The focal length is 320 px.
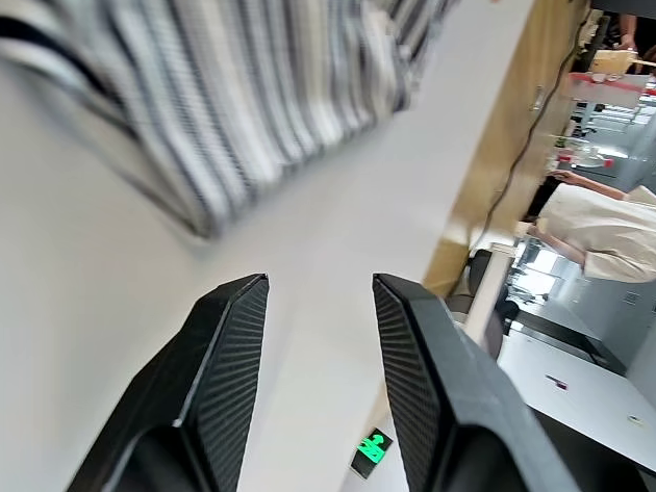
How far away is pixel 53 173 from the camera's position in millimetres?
70

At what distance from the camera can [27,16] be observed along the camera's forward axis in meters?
0.06

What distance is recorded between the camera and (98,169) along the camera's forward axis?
0.07 meters

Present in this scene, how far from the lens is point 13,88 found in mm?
61

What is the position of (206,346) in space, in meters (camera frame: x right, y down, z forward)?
(-0.024, 0.020, 0.061)

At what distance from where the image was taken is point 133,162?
8.0cm

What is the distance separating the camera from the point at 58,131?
6.8 cm

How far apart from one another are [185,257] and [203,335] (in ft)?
0.12

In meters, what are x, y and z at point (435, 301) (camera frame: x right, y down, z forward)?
(0.025, 0.013, 0.074)

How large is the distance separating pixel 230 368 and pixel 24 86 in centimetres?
7.0

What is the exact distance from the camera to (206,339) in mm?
63

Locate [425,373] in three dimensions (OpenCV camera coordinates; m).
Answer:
(0.018, 0.024, 0.058)

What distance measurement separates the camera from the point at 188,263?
0.10 meters

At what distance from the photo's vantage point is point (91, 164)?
74 millimetres
